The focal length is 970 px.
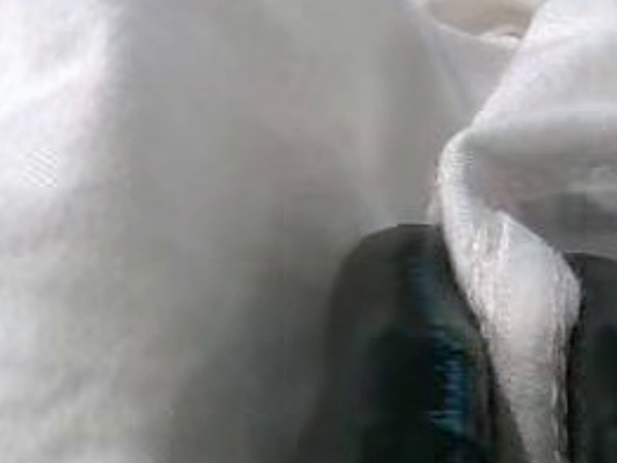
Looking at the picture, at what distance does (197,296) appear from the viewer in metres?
0.081

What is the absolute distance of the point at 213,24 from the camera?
0.096 metres

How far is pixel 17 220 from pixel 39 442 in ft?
0.057

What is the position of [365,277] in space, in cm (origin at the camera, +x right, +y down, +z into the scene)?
(0.4, 0.4, 7.4)

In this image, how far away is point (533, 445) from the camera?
0.221ft

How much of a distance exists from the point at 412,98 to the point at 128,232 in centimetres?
4.3

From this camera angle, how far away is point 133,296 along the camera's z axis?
7.7 centimetres

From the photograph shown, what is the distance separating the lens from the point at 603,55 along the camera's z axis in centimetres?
9.2

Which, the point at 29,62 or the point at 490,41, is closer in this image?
the point at 29,62

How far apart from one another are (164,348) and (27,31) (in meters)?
0.035

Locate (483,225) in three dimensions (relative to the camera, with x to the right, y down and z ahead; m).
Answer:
(0.015, 0.000, 0.079)

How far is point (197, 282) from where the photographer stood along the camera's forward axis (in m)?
0.082

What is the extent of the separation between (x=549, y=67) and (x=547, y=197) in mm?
13

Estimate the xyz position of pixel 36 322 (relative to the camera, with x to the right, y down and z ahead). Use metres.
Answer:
(-0.020, 0.007, 0.074)

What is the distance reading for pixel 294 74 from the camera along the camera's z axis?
10.0 cm

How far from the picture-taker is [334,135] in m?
0.101

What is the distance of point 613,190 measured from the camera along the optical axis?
0.310 ft

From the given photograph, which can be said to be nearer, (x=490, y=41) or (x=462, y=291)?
(x=462, y=291)
